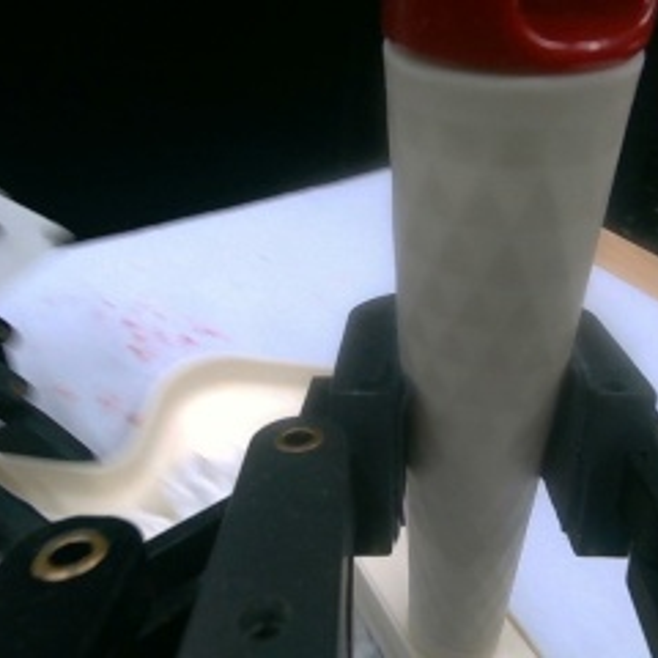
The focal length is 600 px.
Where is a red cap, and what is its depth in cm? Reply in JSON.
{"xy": [494, 34], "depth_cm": 5.1}
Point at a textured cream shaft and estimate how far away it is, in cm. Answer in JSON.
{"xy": [505, 141], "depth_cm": 5.7}
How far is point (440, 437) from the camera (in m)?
0.084
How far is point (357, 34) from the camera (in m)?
1.075
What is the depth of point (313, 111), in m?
1.087
